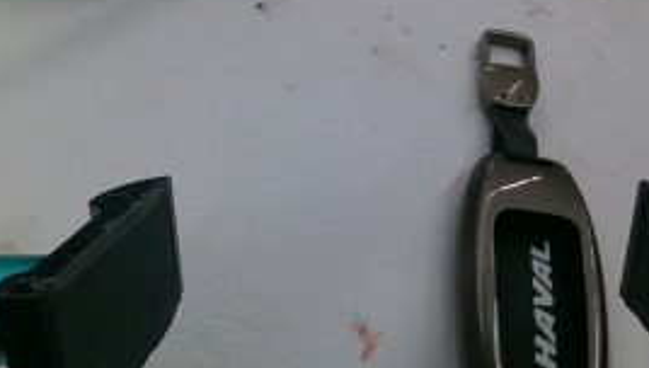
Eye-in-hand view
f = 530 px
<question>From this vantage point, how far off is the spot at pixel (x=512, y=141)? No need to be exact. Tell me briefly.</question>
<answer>Around 169 millimetres.</answer>
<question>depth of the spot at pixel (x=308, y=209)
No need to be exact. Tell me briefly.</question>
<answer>Maybe 171 millimetres.</answer>
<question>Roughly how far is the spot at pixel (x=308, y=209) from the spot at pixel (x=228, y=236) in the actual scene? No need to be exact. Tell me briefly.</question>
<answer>Roughly 26 millimetres.</answer>
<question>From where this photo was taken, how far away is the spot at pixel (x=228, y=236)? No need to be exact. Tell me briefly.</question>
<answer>Close to 165 millimetres.</answer>
